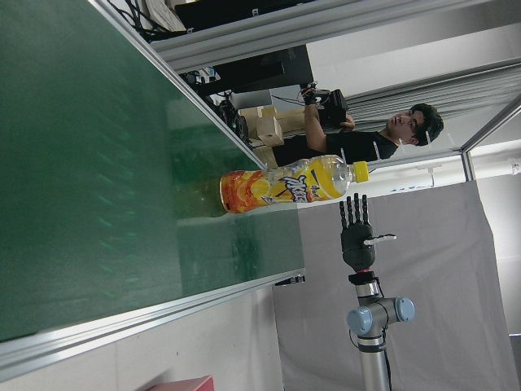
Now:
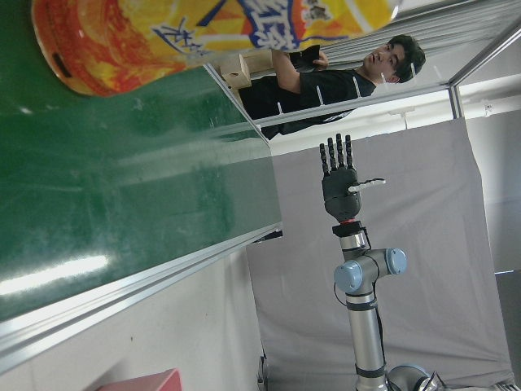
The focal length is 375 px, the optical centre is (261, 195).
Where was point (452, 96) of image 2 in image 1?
[464, 161]
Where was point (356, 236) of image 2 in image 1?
[370, 285]
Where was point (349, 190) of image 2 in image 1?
[364, 243]
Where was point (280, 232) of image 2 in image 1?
[302, 277]
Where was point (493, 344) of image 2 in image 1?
out of view
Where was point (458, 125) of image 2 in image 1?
[470, 187]
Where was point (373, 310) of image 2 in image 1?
[382, 353]
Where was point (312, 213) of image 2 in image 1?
[333, 262]
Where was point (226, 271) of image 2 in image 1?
[253, 310]
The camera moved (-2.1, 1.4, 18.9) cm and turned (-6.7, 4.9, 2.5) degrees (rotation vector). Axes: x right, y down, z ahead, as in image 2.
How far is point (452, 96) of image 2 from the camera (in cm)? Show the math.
Same point in image 1: (464, 161)
Lens distortion: small
With the camera's turn undone = (464, 161) rotated by (6.7, -4.9, -2.5) degrees = (425, 110)
Disparity in x = 425 - 452 = -27 px
Pixels from centre = 425 - 261 = 164 px
Depth = (focal length × move right - pixels from centre × move ahead) / disparity = (375 × (-2.1) - 164 × 18.9) / (-27) = (-787.5 - 3099.6) / (-27) = -3887.1 / (-27) = 144.0 cm
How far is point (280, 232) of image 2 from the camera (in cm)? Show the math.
Same point in image 1: (302, 277)
Lens distortion: small
With the camera's turn undone = (302, 277) rotated by (6.7, -4.9, -2.5) degrees = (272, 231)
Disparity in x = 272 - 280 = -8 px, too small to triangulate
Depth ≈ 124.8 cm
